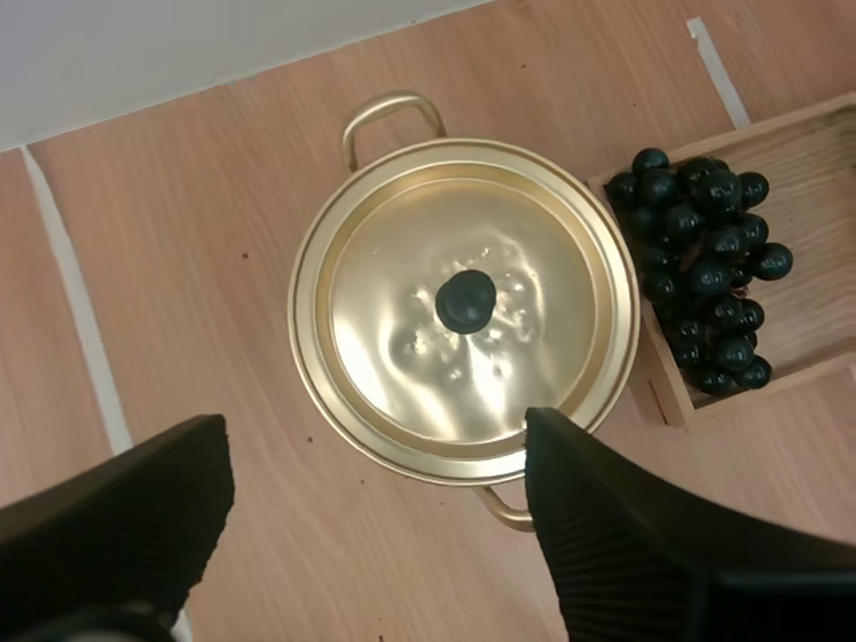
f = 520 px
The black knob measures 27 millimetres across.
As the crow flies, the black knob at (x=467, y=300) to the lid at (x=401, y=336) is 43 millimetres.
